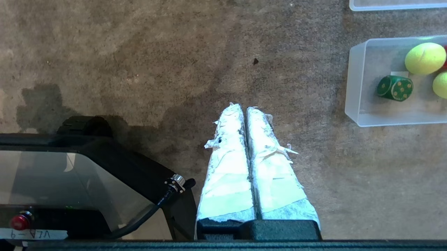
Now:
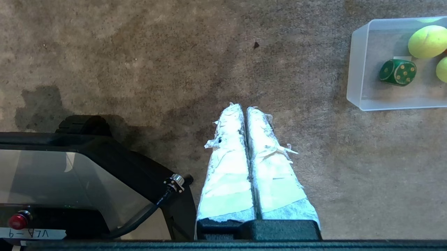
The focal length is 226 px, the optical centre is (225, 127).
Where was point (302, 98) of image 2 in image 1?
[301, 113]
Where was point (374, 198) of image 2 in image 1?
[373, 209]
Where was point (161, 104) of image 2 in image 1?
[162, 119]
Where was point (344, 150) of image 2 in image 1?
[342, 163]
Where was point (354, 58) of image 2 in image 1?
[352, 74]
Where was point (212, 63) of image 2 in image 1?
[212, 79]
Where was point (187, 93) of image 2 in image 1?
[188, 108]
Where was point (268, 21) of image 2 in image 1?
[267, 37]
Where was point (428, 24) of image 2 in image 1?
[424, 41]
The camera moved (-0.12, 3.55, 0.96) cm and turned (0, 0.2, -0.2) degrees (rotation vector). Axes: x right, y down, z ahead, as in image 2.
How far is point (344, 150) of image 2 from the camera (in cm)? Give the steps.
In image 1: (342, 163)
Lens distortion: small
Corrected for the turn = (342, 163) rotated by (0, -0.2, 0.2) degrees = (341, 163)
Shift in y = 163 - 150 = 13 px
Pixels from centre = 163 - 127 = 36 px
Depth = (focal length * move down - pixels from centre * move ahead) / shift = (226 * 3.55 - 36 * 0.96) / 13 = (802.3 - 34.56) / 13 = 767.74 / 13 = 59.1 cm
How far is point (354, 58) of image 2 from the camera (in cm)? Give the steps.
In image 1: (352, 74)
Lens distortion: small
Corrected for the turn = (352, 74) rotated by (0, -0.2, 0.2) degrees = (351, 75)
Shift in y = 75 - 58 = 17 px
Pixels from centre = 75 - 127 = -52 px
Depth = (focal length * move down - pixels from centre * move ahead) / shift = (226 * 3.55 - (-52) * 0.96) / 17 = (802.3 - (-49.92)) / 17 = 852.22 / 17 = 50.1 cm
